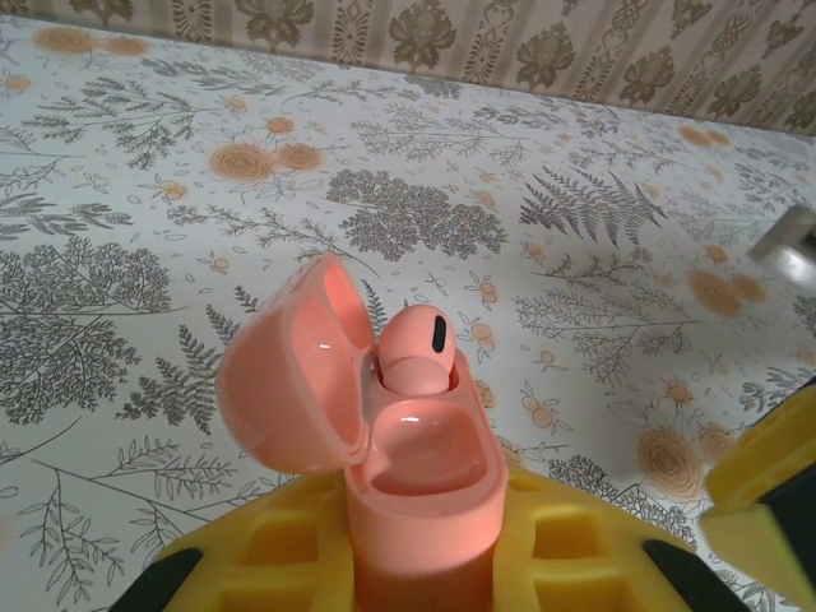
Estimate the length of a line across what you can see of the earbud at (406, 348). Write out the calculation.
True size ~ 1.4 cm
Opposite edges: (379, 343), (454, 357)
Size in pixels = sqrt((454 - 379)**2 + (357 - 343)**2) = 76 px
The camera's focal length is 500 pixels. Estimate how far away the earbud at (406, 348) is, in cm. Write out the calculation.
Depth = focal length * true size / size in pixels = 500 * 1.4 / 76 = 9.2 cm
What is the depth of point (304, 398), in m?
0.062
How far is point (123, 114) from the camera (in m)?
0.340
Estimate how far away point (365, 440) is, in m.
0.070
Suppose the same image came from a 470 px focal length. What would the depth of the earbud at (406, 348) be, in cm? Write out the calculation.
Depth = focal length * true size / size in pixels = 470 * 1.4 / 76 = 8.7 cm
